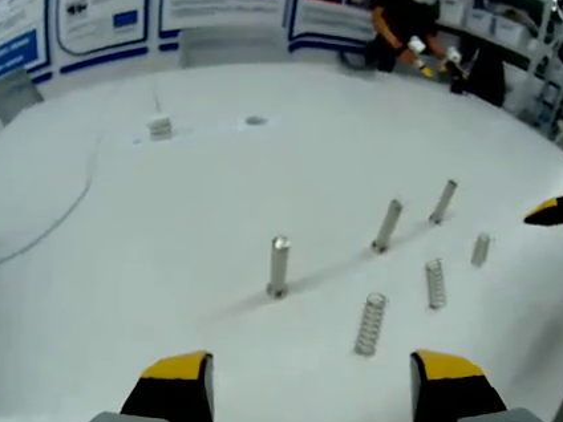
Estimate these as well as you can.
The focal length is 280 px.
What distance separates the surface at column 145, row 48 from the camera? -> ~1.594 m.
I'd like to know the distance between the surface at column 357, row 185 and the surface at column 126, row 129. -> ~0.415 m.
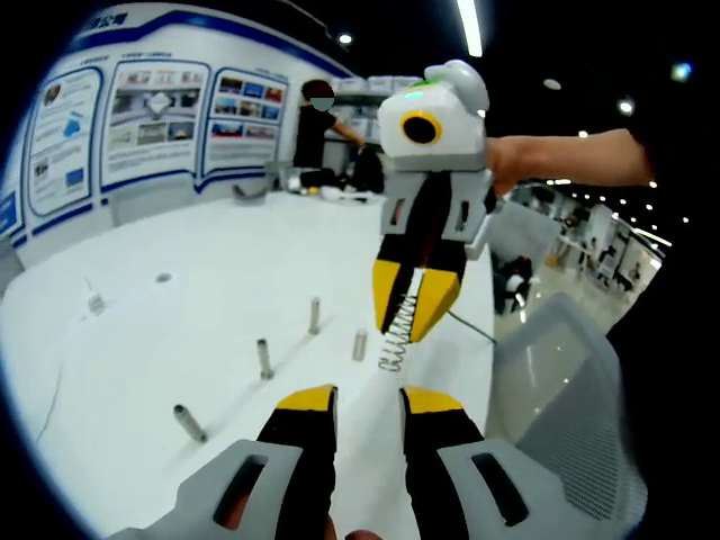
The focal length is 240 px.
What distance separates the surface at column 538, row 342 from the camera? -> ~0.300 m.
I'd like to know the distance between the surface at column 305, row 349 and the surface at column 173, row 286. -> ~0.295 m.
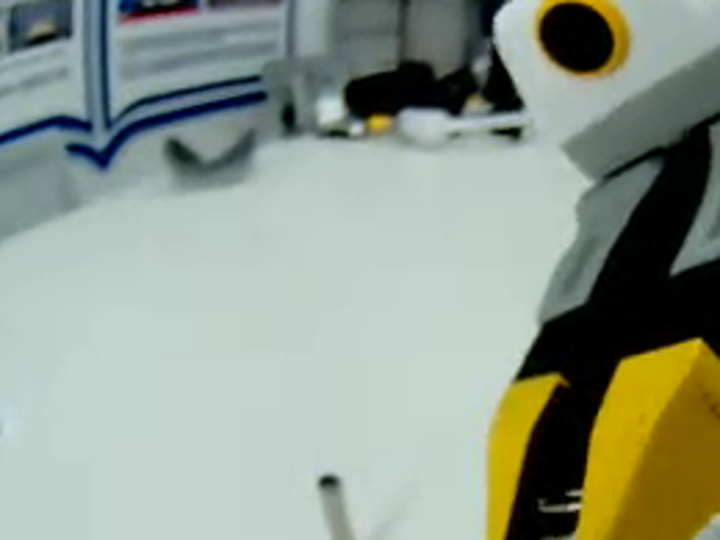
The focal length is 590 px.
What distance separates the surface at column 198, row 203 from the camera? -> ~0.922 m.
I'd like to know the distance between the surface at column 123, row 137 and the surface at column 231, row 114. -> ~0.536 m.
